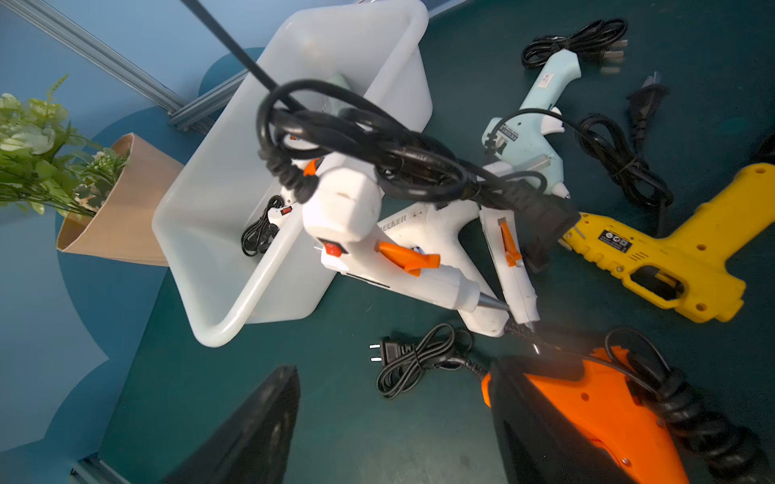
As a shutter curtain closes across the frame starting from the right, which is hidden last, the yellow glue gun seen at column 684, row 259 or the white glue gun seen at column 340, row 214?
the white glue gun
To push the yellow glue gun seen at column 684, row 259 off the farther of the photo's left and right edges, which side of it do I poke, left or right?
right
